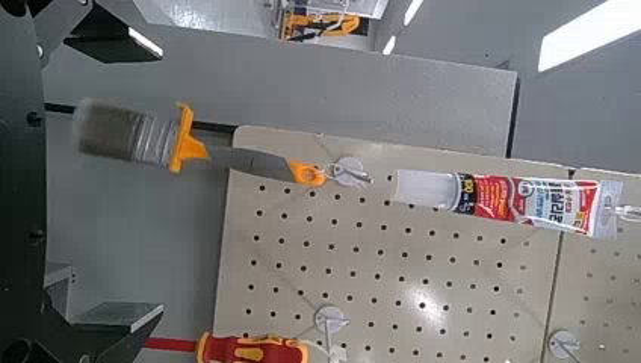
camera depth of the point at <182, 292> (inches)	15.8
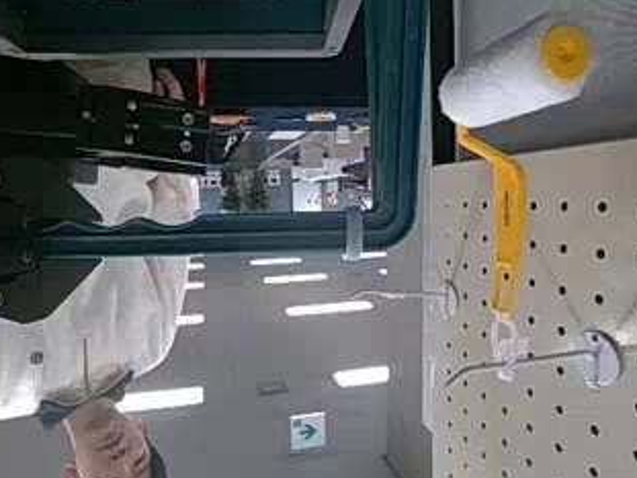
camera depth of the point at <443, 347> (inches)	18.8
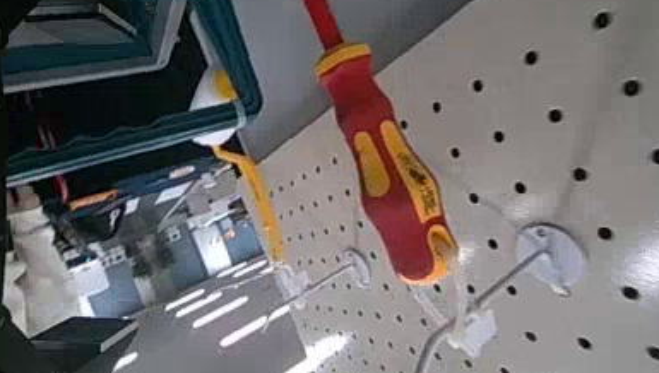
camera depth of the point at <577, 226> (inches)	7.0
